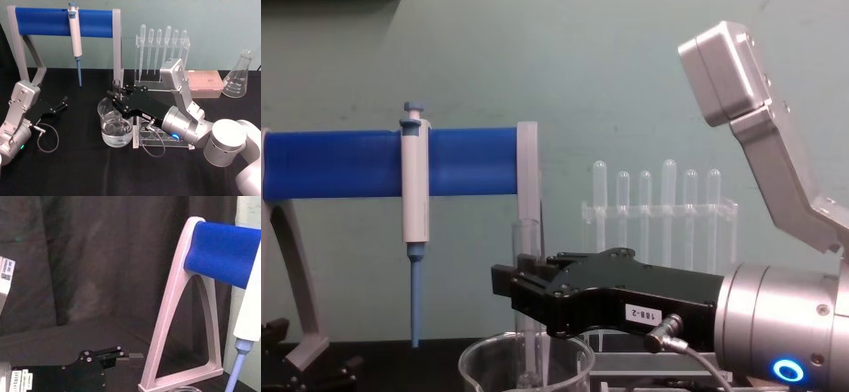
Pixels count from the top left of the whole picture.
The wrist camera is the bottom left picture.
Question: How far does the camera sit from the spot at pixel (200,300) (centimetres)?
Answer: 90.2cm.

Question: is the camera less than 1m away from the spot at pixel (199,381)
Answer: Yes.

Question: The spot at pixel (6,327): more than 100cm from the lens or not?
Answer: No.

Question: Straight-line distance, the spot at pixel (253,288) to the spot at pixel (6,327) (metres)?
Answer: 0.586m.

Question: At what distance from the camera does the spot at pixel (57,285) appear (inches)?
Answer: 30.0in.

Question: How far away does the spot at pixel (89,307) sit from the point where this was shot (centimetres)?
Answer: 81.1cm.

